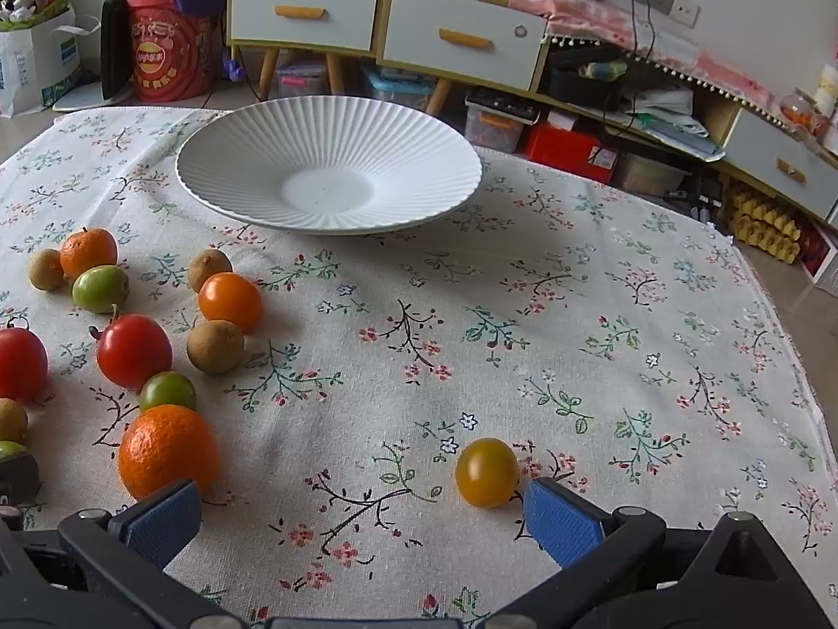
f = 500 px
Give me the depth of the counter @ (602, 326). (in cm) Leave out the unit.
29.7
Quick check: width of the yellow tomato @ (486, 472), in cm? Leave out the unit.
2.9
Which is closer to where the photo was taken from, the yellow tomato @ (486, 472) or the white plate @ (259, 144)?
yellow tomato
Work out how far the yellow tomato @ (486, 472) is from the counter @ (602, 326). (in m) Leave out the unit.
0.155
